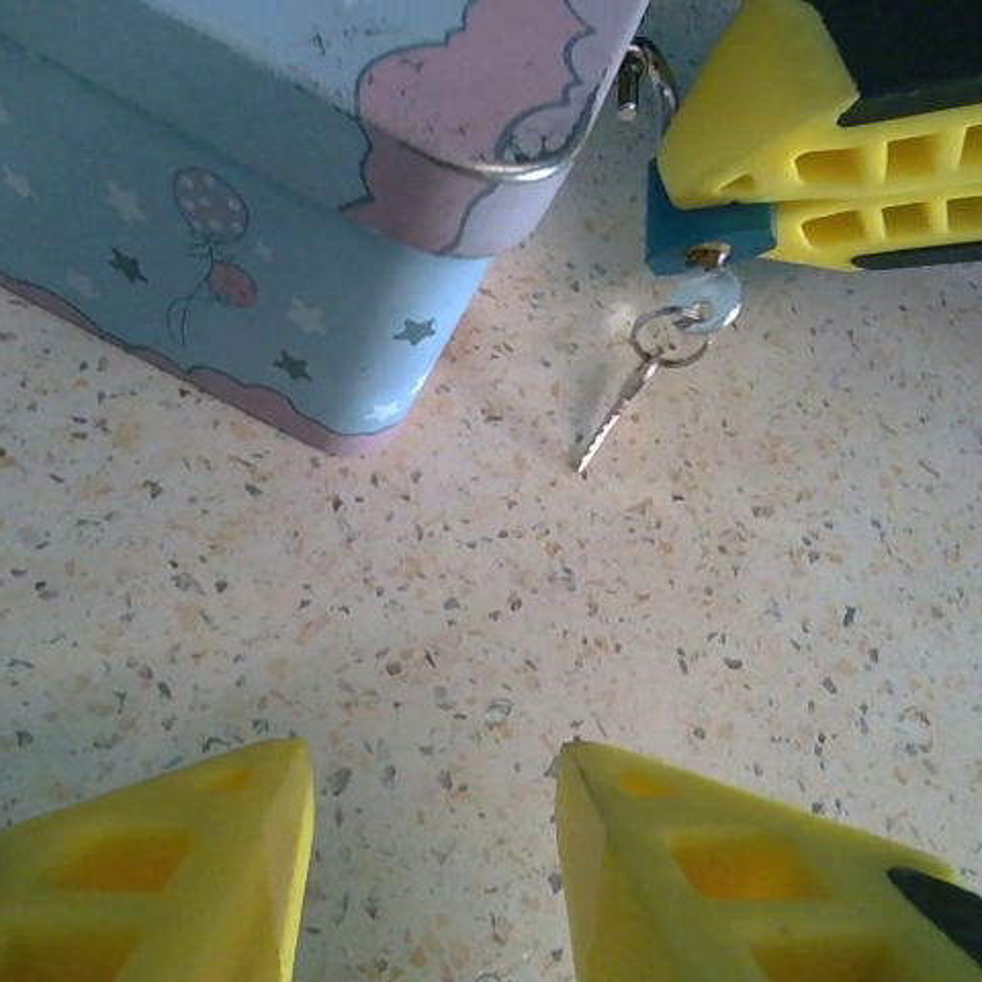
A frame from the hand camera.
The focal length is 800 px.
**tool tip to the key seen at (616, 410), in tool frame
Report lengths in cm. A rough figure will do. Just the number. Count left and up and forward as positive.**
[-4, +1, +10]

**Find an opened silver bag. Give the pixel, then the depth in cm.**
not in frame

